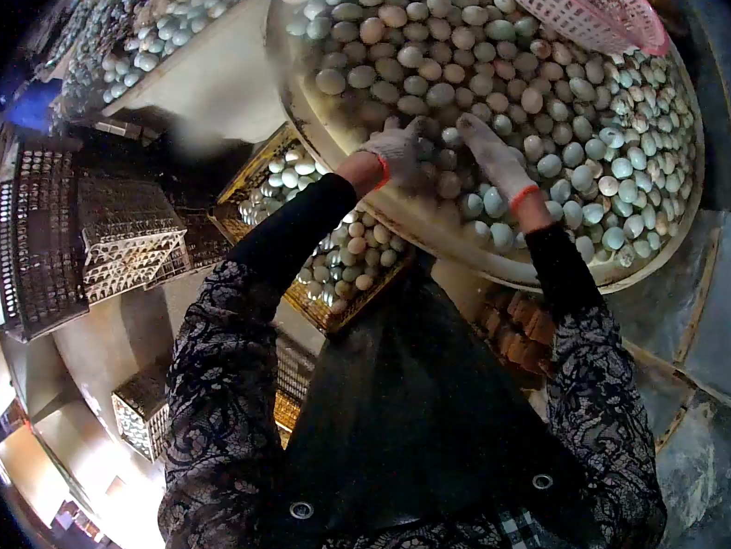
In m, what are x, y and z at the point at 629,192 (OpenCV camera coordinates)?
(0.483, -0.159, 0.338)

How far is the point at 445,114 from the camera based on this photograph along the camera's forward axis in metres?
0.396

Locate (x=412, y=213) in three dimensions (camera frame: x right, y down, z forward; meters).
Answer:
(0.067, -0.089, 0.403)

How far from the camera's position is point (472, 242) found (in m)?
0.403

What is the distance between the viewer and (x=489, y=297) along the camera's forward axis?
43.35 inches

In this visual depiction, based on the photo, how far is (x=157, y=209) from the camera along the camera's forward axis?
74.2cm

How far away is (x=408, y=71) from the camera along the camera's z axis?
1.255 ft

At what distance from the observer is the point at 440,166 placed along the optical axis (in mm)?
413

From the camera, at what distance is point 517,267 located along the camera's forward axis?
1.193 ft

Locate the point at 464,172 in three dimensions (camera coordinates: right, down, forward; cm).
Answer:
(15.4, -16.4, 41.3)

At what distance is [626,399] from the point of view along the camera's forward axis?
0.153 meters

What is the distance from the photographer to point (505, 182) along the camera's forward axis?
0.323 m
